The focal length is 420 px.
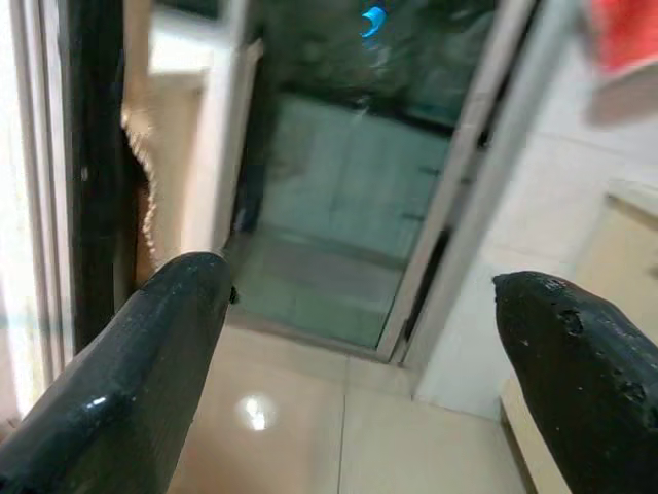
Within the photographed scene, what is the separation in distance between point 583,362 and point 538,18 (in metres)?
1.001

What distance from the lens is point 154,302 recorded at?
71 mm

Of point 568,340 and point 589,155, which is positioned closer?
point 568,340

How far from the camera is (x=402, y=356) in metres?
1.320

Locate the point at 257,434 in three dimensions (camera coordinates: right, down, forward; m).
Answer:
(-0.163, 0.446, 0.954)

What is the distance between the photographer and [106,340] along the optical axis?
0.064 meters

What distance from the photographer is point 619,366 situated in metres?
0.064

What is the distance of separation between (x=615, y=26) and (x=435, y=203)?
0.505 meters

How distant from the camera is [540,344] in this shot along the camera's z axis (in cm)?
8.2

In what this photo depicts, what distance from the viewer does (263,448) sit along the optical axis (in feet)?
3.047

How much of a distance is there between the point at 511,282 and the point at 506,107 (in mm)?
950

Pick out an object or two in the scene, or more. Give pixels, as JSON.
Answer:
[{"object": "dark glass sliding door", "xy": [339, 226]}]

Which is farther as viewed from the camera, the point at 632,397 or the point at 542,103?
the point at 542,103

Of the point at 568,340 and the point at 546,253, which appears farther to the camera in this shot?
the point at 546,253

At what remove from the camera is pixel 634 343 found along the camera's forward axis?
0.066 metres

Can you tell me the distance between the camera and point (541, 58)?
2.831 feet

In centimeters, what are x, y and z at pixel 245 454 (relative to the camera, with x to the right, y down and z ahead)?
(-18.1, 46.5, 90.2)
